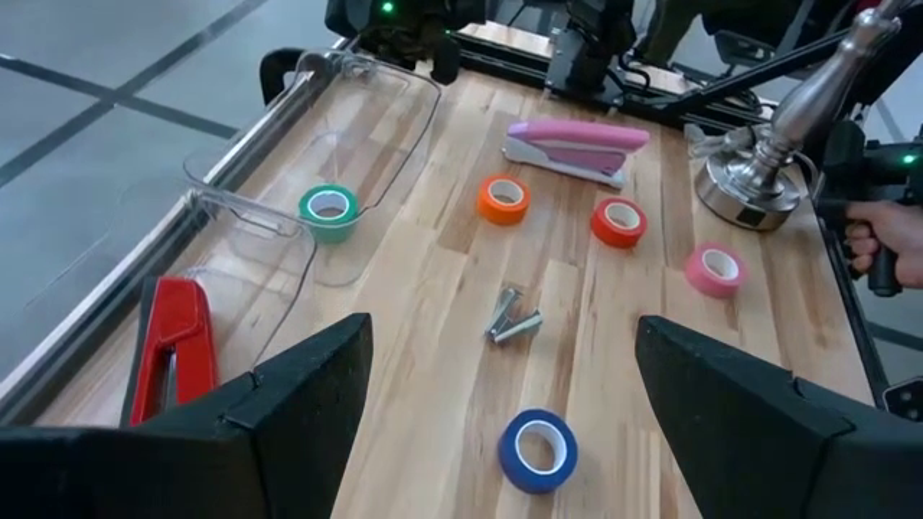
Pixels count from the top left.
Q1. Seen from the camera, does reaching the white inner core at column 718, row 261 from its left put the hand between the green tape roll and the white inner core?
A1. Yes.

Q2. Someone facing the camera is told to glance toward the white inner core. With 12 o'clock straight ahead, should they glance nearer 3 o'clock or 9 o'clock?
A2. 9 o'clock.

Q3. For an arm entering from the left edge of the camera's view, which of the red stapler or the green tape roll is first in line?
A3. The red stapler.

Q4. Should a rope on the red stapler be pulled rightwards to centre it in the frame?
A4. Yes.

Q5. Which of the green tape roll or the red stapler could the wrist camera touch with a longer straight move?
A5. The green tape roll.

